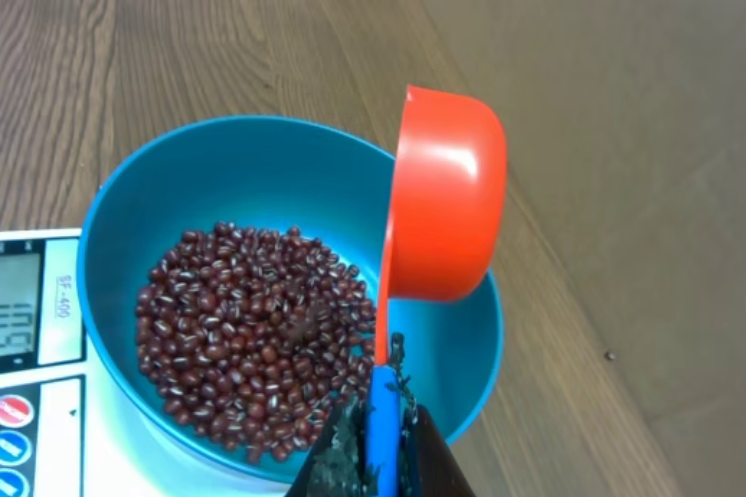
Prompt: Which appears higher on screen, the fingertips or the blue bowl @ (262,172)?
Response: the blue bowl @ (262,172)

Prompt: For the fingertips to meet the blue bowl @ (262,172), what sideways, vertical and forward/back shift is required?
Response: left by 2.7 in; up by 0.4 in; forward by 6.5 in

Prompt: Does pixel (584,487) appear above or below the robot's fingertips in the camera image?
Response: below

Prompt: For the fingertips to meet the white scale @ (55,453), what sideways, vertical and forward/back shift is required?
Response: left by 5.2 in; down by 2.9 in; forward by 2.3 in

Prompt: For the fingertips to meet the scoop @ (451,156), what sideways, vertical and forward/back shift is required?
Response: right by 0.5 in; up by 1.8 in; forward by 1.8 in

